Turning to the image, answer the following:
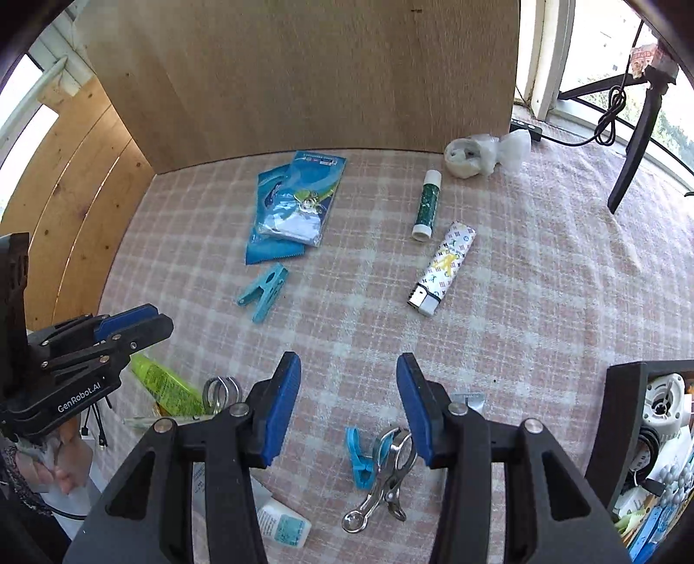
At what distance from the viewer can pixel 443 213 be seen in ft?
0.730

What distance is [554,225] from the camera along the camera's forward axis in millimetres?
194

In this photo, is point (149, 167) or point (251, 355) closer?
point (251, 355)

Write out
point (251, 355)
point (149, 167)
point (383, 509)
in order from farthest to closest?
point (149, 167)
point (251, 355)
point (383, 509)

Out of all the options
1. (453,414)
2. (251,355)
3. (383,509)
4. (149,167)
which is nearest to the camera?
(453,414)

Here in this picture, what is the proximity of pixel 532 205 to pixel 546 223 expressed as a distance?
23 millimetres

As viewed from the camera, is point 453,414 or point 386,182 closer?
point 453,414

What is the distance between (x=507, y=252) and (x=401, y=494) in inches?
8.48

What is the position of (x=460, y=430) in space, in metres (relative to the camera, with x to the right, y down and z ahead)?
(0.032, 0.039, 0.062)

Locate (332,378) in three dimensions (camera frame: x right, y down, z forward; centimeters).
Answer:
(-1.0, 6.9, 19.8)

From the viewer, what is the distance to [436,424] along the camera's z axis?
67mm

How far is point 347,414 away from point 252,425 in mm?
136

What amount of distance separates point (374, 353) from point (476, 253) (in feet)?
0.387

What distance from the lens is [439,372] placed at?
18.2 cm

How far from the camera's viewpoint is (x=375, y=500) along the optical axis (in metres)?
0.156

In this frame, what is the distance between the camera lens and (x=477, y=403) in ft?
0.531

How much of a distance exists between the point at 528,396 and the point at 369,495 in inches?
5.68

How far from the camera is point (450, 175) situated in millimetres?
235

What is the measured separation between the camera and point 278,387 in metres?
0.083

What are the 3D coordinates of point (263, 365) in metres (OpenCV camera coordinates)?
(-0.070, 0.065, 0.212)

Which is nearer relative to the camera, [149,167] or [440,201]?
[440,201]

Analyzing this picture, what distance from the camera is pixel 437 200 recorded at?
0.747 feet

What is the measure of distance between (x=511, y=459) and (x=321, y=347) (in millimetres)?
167
